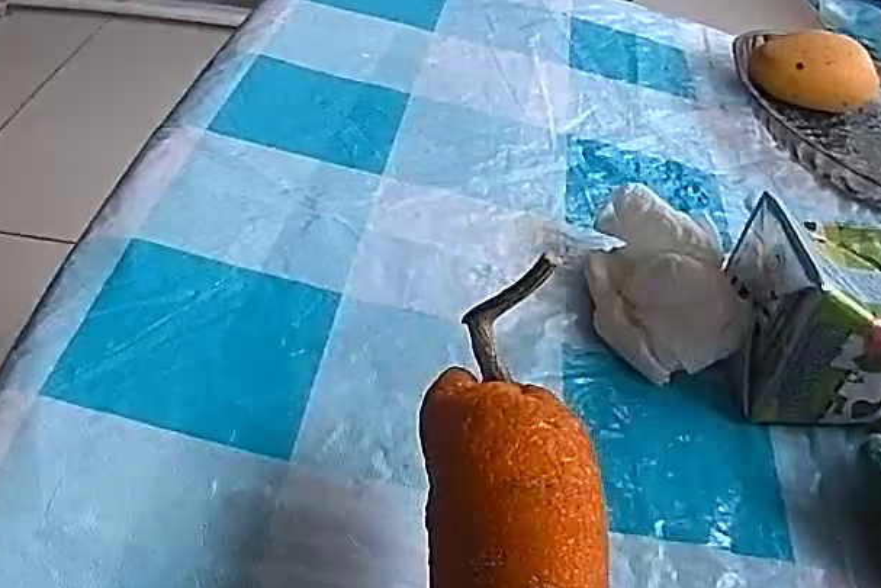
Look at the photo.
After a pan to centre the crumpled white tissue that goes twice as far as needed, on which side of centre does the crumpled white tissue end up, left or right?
left
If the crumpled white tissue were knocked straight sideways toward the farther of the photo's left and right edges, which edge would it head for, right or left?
left
